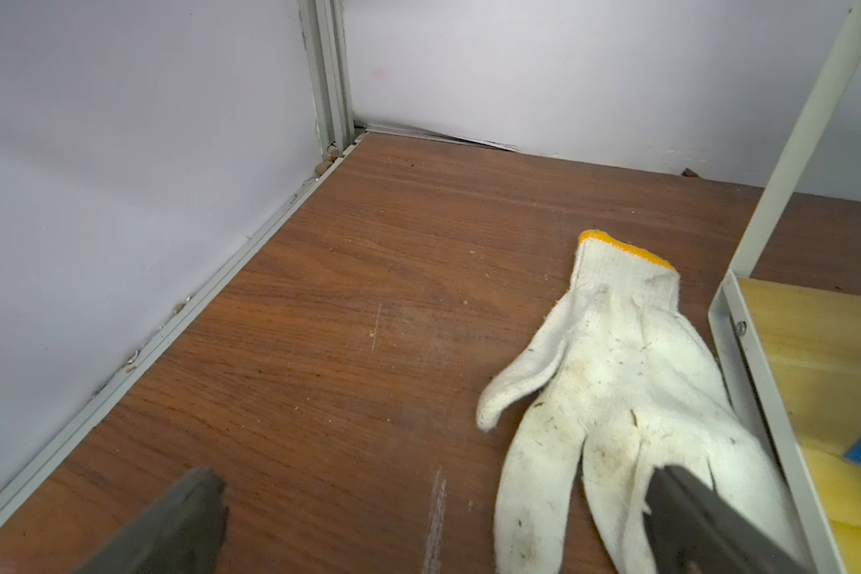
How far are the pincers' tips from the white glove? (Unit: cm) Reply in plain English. Something like 15.1 cm.
